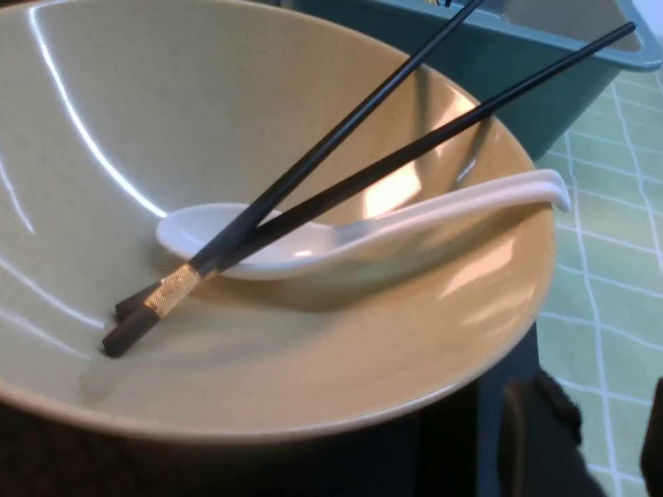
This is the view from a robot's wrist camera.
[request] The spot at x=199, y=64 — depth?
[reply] The spot at x=199, y=64 sits about 27.7 centimeters away.
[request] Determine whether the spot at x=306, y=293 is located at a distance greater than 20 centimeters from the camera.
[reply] Yes.
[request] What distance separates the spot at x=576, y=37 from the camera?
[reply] The depth is 39.2 centimeters.
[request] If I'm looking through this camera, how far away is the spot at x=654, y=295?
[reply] The spot at x=654, y=295 sits about 31.8 centimeters away.
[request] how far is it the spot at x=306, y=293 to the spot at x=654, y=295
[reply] 18.7 centimeters
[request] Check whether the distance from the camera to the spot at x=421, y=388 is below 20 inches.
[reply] Yes.
